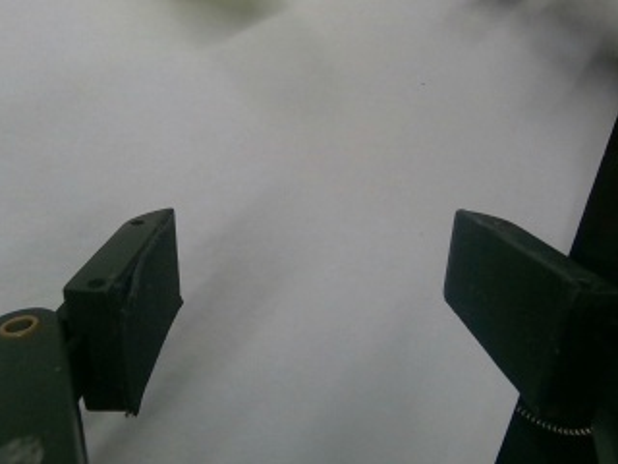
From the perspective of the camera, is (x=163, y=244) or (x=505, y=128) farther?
(x=505, y=128)

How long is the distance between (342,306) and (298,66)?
0.120 meters

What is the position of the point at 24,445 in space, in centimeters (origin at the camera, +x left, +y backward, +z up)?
(3.1, -4.2, -2.3)

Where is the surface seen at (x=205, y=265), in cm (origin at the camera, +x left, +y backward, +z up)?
(3.7, -14.5, -1.2)

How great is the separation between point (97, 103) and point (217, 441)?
0.129 meters

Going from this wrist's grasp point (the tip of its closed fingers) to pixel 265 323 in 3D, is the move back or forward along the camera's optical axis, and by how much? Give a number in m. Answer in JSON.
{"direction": "forward", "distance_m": 0.032}

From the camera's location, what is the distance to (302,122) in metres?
0.191

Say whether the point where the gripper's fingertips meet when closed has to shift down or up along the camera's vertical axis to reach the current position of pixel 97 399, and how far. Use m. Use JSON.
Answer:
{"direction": "down", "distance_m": 0.022}

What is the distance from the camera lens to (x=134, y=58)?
169 mm

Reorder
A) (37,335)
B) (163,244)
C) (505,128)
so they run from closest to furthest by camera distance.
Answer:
(37,335) < (163,244) < (505,128)

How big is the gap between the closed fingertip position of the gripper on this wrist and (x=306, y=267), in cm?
4.9

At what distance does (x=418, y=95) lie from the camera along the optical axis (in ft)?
0.767

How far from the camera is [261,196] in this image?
166 mm

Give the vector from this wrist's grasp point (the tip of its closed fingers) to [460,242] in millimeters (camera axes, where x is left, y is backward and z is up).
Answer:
(-36, 12, 4)

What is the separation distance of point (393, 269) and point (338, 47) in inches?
4.93

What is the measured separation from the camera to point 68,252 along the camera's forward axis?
12.8cm

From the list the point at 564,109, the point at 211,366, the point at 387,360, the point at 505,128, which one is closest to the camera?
the point at 211,366

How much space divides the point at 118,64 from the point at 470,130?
0.598 ft

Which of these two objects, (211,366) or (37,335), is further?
(211,366)

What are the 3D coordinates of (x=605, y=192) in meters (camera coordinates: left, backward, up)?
(-0.173, -0.262, 0.023)

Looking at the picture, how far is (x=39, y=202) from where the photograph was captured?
0.427ft

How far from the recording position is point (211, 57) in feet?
0.612

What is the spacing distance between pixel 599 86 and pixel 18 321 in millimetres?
382

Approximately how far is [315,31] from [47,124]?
0.144 m

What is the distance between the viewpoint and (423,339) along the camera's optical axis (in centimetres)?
16.9

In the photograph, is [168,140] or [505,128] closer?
[168,140]

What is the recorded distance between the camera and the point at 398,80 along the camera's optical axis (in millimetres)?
233
